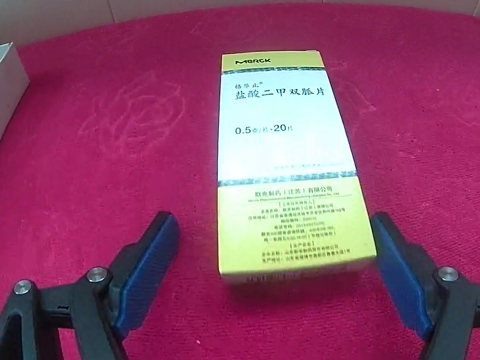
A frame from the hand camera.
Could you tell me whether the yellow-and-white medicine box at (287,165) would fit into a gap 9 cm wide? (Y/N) Y.
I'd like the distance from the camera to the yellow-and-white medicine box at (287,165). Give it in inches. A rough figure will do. About 4 in.
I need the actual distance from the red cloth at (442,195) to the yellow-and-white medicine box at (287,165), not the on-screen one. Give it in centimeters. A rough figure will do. About 9 cm.
